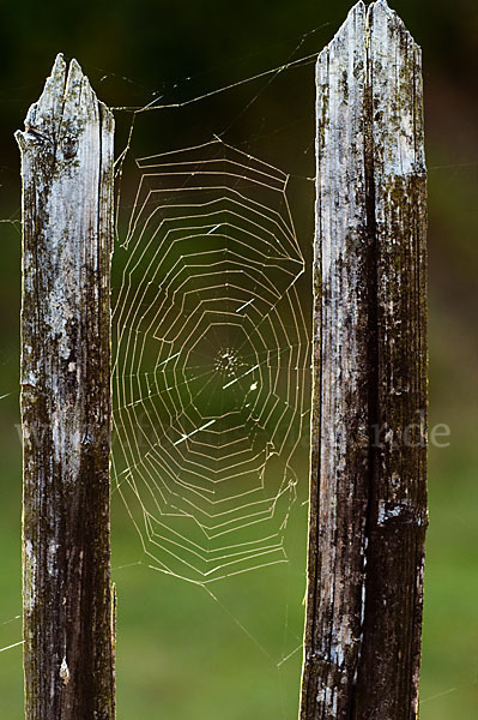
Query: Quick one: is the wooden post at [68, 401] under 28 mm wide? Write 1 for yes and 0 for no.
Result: 0
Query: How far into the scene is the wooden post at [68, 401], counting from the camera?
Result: 76.1 cm
